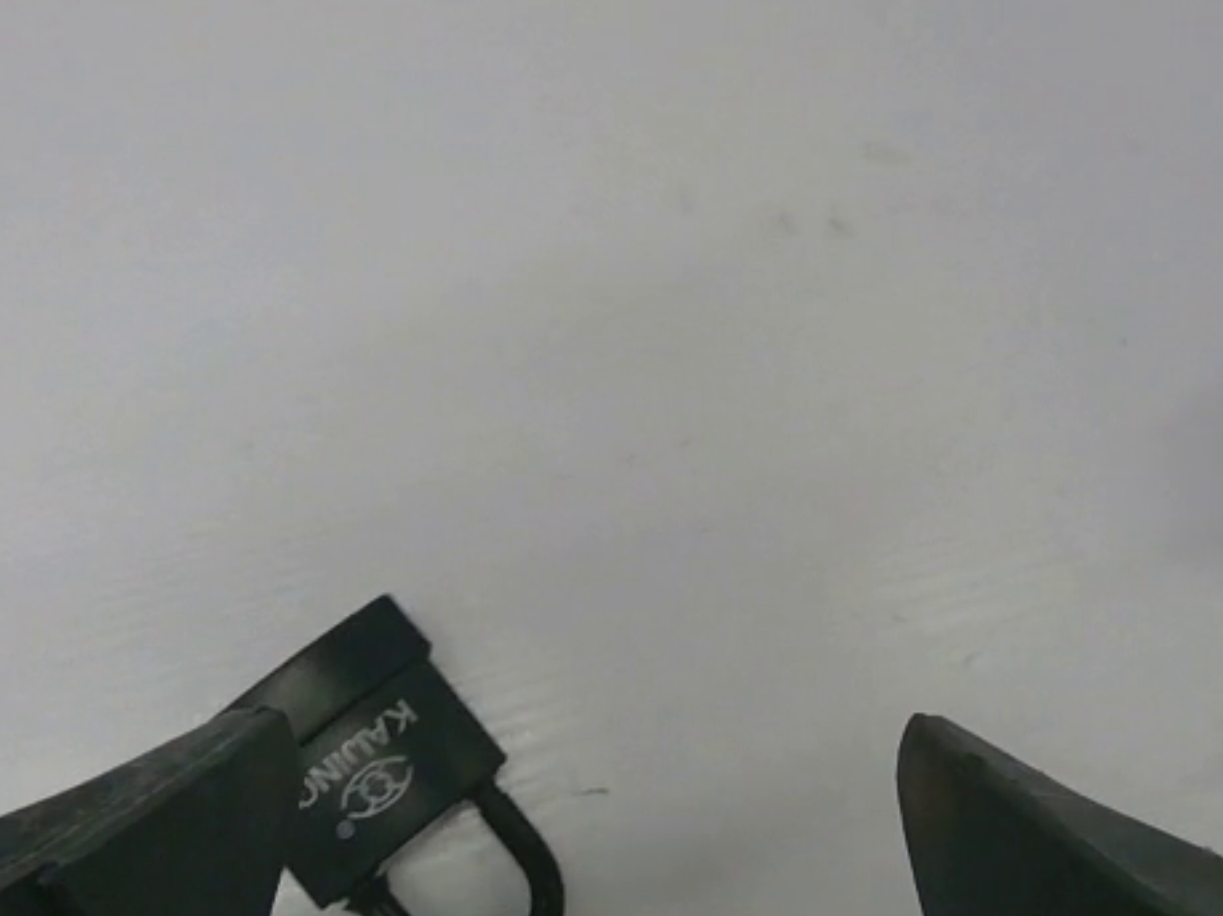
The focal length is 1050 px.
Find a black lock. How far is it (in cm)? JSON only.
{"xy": [396, 751], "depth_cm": 22.8}
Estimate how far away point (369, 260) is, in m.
0.281
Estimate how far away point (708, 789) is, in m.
0.263
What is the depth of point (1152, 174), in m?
0.331
